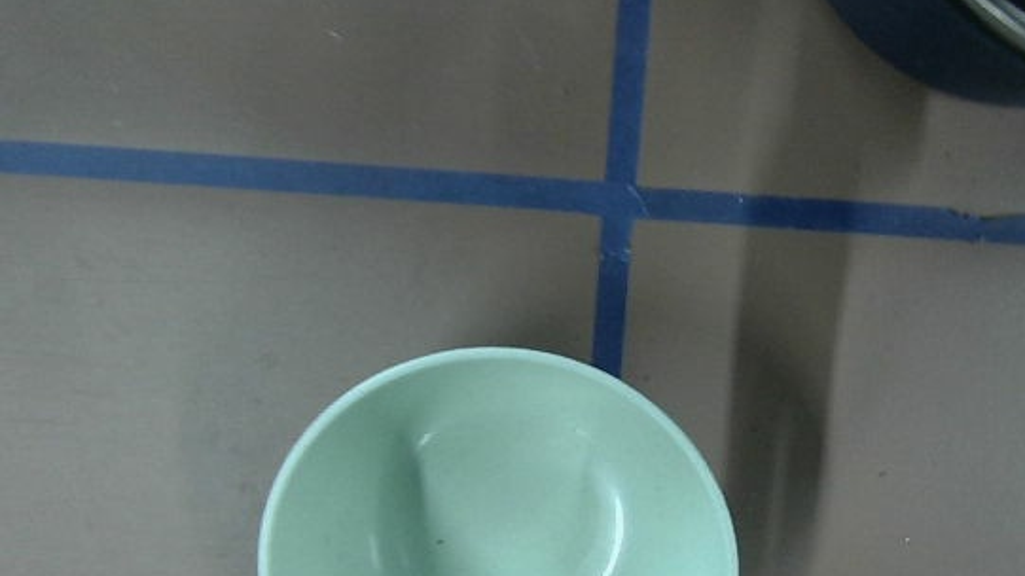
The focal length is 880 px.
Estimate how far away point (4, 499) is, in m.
0.300
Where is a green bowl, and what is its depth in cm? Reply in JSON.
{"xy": [499, 548], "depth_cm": 29.9}
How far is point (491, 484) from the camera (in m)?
0.293
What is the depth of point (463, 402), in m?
0.273
